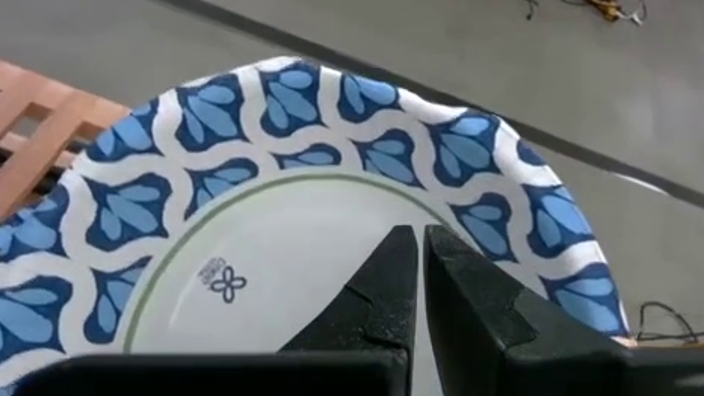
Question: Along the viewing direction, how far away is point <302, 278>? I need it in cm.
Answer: 17 centimetres

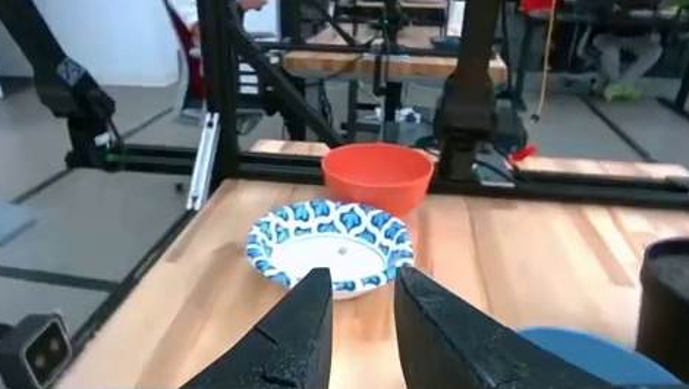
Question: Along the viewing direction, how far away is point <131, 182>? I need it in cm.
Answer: 286 centimetres

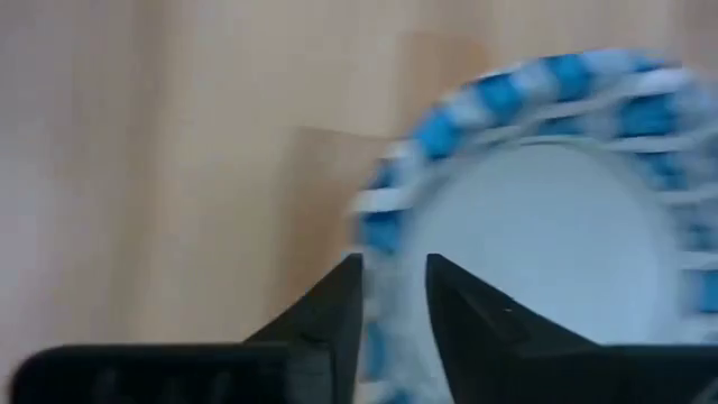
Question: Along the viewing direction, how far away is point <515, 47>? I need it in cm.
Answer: 17 centimetres

